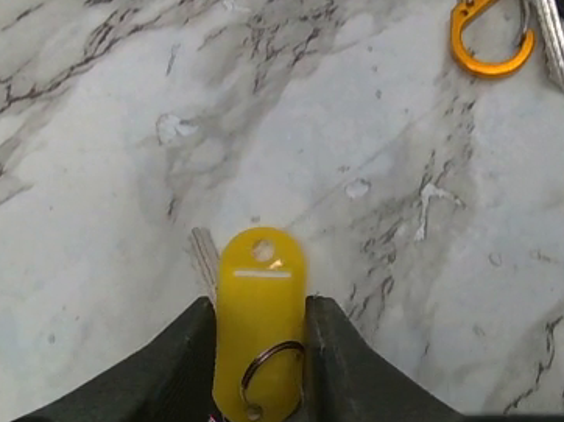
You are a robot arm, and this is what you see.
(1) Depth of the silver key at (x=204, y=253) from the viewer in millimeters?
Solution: 159 millimeters.
